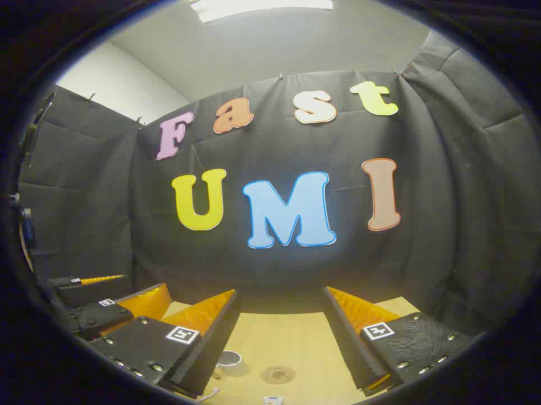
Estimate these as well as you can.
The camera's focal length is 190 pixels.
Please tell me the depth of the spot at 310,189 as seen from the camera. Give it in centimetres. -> 68.9cm.
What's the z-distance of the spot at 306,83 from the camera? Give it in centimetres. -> 76.0cm.
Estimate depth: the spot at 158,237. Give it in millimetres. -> 827mm.
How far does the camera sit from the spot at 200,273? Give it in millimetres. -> 761mm.
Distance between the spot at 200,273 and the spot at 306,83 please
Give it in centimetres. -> 121.9cm.
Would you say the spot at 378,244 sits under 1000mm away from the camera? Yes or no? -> Yes.
